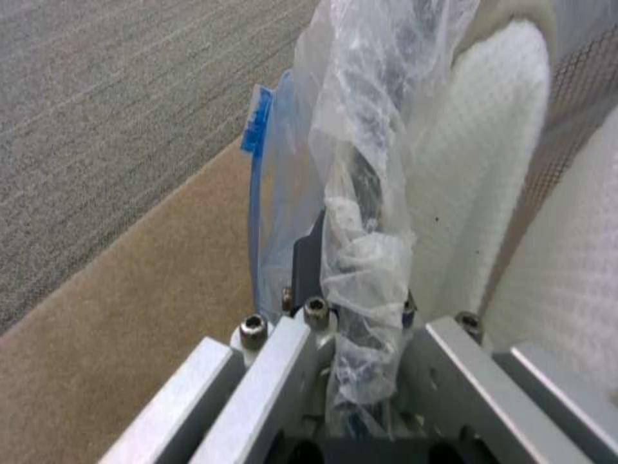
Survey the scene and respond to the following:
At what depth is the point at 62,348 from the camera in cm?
36.1

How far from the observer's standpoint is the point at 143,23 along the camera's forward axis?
2.173 feet

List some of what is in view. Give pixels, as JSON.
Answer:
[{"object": "plastic liner", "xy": [360, 212]}]

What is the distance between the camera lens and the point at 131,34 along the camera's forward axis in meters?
0.642

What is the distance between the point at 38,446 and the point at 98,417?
0.175 feet

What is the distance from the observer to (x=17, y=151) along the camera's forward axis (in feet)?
1.557

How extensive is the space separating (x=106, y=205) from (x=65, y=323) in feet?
0.457

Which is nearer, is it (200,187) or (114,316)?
(114,316)

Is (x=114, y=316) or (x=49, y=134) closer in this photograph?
(x=114, y=316)

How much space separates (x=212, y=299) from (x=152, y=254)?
0.322ft

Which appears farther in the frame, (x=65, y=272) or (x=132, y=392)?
(x=65, y=272)

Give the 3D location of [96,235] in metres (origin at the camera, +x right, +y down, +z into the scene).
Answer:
(-0.295, 0.004, 0.434)

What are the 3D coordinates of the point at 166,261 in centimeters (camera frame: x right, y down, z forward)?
(-19.3, 3.0, 42.7)

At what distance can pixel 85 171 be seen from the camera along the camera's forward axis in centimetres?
47.7

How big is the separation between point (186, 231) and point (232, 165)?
0.115 m

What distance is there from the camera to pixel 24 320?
368 mm

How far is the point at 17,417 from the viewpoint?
1.072 feet

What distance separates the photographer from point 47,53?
1.901 feet
